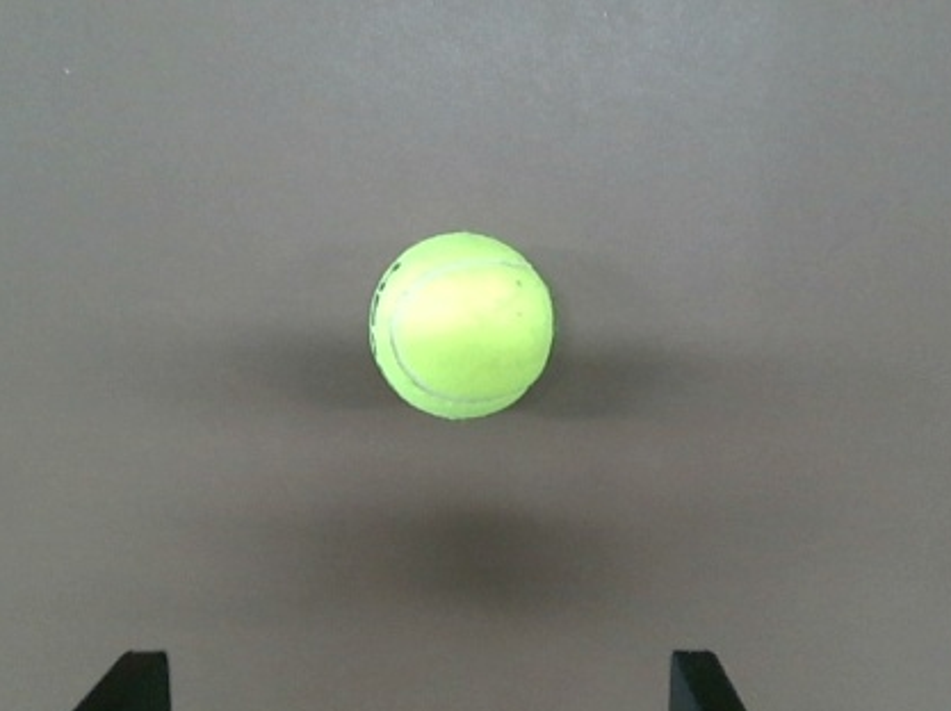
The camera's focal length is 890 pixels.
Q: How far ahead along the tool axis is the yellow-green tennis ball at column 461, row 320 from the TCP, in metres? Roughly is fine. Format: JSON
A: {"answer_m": 0.14}
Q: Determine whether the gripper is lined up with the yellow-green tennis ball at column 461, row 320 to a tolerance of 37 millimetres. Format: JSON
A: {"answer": false}
